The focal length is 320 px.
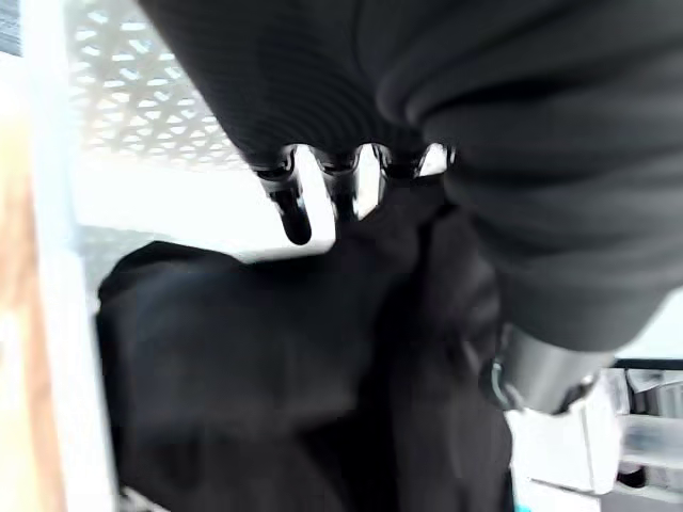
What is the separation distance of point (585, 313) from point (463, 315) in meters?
0.085

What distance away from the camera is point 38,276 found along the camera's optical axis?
14.2cm

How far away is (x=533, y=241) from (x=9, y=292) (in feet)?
0.630

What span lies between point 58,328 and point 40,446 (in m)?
0.049

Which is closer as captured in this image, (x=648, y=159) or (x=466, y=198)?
(x=648, y=159)

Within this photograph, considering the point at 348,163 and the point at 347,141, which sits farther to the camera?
the point at 348,163

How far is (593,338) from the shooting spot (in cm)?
7.3

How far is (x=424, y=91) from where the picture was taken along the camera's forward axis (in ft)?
0.194

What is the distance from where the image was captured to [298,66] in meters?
0.067

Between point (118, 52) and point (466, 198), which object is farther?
point (118, 52)

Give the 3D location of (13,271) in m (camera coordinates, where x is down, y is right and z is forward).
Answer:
(0.002, -0.143, 0.136)

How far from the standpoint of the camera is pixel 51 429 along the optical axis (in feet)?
0.457

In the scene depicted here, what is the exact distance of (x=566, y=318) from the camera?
72 millimetres

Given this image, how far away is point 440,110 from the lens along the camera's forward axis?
6.1 cm

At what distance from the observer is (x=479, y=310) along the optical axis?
0.502ft

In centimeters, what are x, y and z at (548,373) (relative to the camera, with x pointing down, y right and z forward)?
(2.8, 5.2, 8.5)

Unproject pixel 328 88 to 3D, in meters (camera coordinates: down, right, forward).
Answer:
(-0.040, -0.005, 0.072)

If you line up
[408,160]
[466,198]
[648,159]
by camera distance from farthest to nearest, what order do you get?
[408,160] → [466,198] → [648,159]

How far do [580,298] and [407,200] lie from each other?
0.099 m

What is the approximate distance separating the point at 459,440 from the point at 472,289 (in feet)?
0.247

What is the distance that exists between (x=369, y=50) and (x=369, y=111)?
0.067 feet

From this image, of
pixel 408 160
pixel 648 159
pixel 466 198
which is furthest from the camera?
pixel 408 160

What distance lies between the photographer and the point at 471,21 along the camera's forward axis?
1.74 inches
